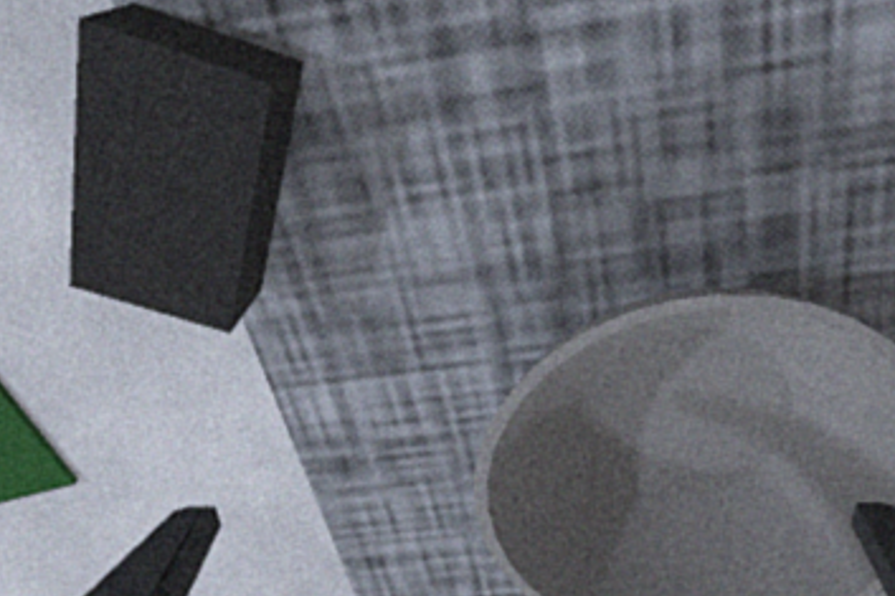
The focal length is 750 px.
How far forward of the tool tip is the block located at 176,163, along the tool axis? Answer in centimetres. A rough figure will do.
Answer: Roughly 6 cm.
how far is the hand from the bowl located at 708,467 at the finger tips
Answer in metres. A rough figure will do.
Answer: My estimate: 0.10 m.
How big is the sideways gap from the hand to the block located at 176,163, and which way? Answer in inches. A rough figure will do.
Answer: Roughly 3 in to the left for the block located at 176,163.
